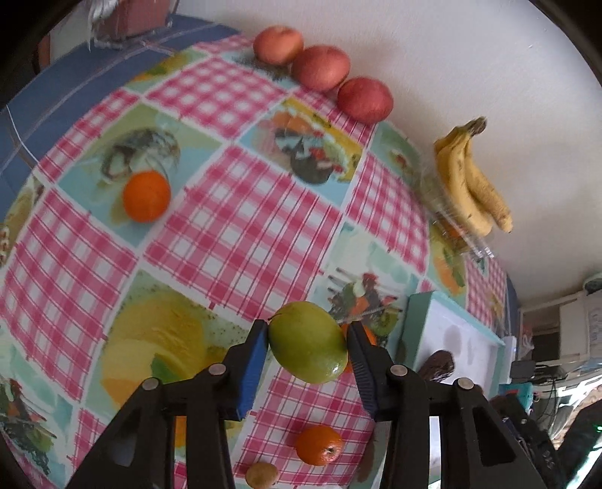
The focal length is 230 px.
### How far off is point <143, 215> from whoever took this picture (m)? A rough figure will do.
about 0.12 m

### camera to point <167, 139> distance pls
Measure in m. A rough figure will do.
about 0.15 m

### What's the depth to point <196, 248> (m)? A rough figure will do.
about 0.15 m

